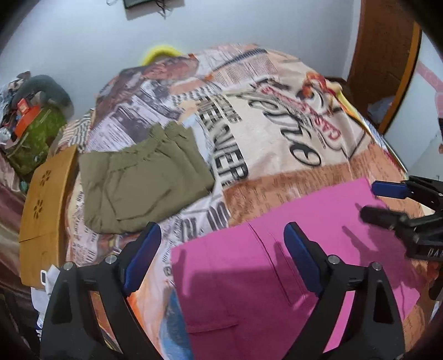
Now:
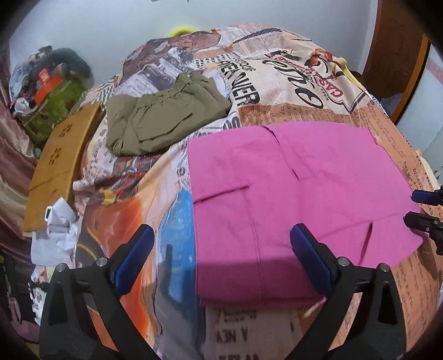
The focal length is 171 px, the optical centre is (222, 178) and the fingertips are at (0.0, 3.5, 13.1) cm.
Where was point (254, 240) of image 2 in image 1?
out of view
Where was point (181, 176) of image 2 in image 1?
[169, 276]
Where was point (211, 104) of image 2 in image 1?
[191, 178]
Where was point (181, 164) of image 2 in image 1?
[167, 259]
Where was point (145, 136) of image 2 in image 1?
[123, 215]
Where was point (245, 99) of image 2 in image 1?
[231, 176]
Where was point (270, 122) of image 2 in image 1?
[261, 200]
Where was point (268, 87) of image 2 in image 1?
[258, 154]
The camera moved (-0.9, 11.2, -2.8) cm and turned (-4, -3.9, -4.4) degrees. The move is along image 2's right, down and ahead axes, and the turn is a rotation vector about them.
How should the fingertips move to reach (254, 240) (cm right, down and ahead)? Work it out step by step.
Match in image 1: out of view, so can't triangulate
Depth by eye ≈ 10.7 cm
Right of the camera ≈ 2.1 cm
Down from the camera ≈ 4.1 cm
From the fingertips = (right, down, depth) - fingertips = (2.1, 4.1, 10.7) - (0.0, 3.5, 13.1) = (2.1, 0.6, -2.4) cm
Would the fingertips close on that exact spot? maybe
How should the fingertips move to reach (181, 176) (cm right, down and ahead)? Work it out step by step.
Match in image 1: (169, 276)
Lens distortion: too large to triangulate
Depth by eye ≈ 23.1 cm
Right of the camera ≈ -5.7 cm
Down from the camera ≈ -0.3 cm
From the fingertips = (right, down, depth) - fingertips = (-5.7, -0.3, 23.1) - (0.0, 3.5, 13.1) = (-5.7, -3.8, 10.0) cm
Would the fingertips close on that exact spot? no
